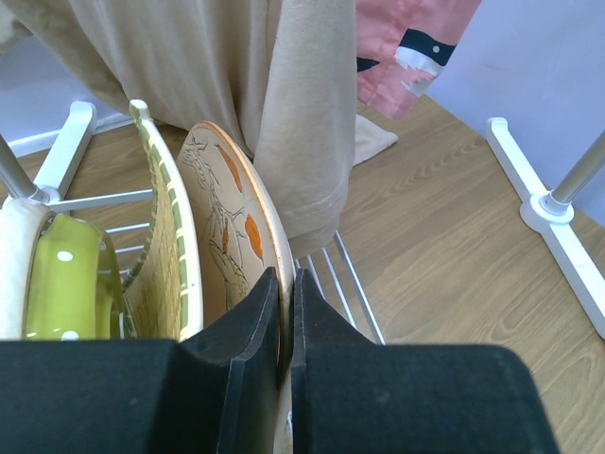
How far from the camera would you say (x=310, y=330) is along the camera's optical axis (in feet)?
0.28

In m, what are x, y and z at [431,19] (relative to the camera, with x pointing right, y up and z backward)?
(0.060, 0.100, -0.173)

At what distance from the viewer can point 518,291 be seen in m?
0.43

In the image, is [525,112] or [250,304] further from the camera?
[525,112]

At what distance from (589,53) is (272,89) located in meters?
0.53

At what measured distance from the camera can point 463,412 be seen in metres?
0.03

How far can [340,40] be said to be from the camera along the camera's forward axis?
16.1cm

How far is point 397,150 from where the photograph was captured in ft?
1.84

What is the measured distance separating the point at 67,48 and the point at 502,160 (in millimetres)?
589

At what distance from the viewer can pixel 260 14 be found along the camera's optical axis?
0.20 metres

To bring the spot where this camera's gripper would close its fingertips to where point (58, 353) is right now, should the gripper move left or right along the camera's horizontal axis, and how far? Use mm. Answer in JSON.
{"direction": "left", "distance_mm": 17}

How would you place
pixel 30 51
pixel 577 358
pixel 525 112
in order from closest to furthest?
pixel 577 358
pixel 30 51
pixel 525 112

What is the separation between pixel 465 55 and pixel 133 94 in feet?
1.72

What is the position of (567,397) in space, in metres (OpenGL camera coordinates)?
(0.262, -0.166, -0.365)

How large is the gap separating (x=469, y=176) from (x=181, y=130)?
16.74 inches

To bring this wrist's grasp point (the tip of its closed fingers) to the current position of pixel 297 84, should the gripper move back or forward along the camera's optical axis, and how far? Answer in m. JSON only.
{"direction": "forward", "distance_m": 0.026}

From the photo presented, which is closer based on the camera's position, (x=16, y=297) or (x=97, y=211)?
(x=16, y=297)

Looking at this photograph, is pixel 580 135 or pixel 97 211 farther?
pixel 580 135

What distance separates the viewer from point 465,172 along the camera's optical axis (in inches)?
21.50

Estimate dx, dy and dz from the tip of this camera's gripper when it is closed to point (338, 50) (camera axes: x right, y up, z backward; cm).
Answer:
(2.1, 9.9, -1.4)

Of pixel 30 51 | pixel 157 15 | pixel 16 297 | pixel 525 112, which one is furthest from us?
pixel 525 112

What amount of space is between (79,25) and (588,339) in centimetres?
64.3

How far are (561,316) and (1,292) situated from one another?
1.649 ft

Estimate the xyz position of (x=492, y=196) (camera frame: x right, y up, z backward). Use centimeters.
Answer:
(26.7, 5.0, -52.3)

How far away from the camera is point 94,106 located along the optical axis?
0.51 meters

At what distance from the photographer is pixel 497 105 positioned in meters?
0.61

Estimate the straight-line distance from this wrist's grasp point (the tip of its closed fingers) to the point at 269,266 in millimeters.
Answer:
12
